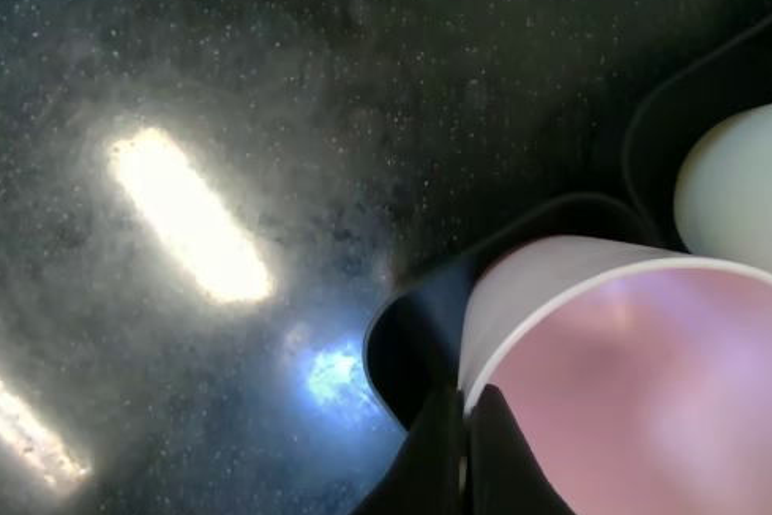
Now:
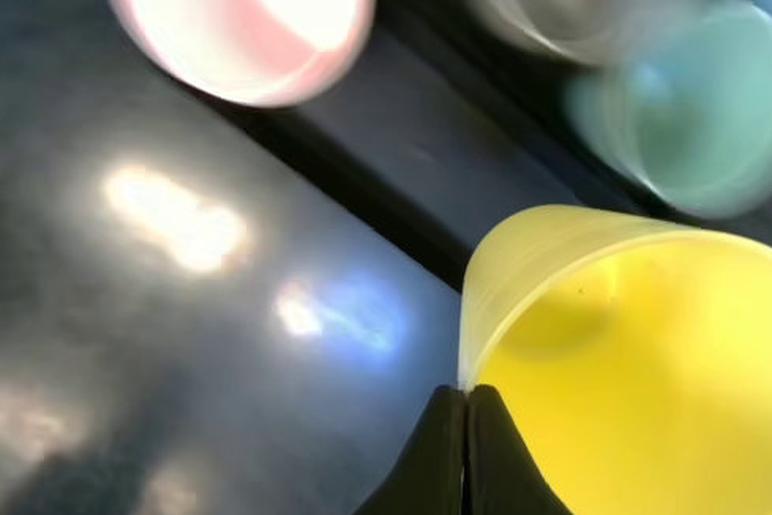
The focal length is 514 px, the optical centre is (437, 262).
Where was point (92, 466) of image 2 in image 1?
out of view
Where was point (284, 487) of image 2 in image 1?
out of view
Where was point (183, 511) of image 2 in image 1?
out of view
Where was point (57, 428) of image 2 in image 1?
out of view
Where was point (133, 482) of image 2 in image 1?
out of view
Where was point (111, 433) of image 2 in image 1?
out of view
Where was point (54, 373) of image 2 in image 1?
out of view
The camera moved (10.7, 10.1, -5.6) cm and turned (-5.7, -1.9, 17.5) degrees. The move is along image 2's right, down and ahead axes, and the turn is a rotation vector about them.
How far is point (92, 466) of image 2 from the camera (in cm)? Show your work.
Same point in image 1: out of view, so can't triangulate
Estimated depth ≈ 28.8 cm
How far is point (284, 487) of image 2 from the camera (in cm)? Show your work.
Same point in image 1: out of view, so can't triangulate
Estimated depth ≈ 30.9 cm
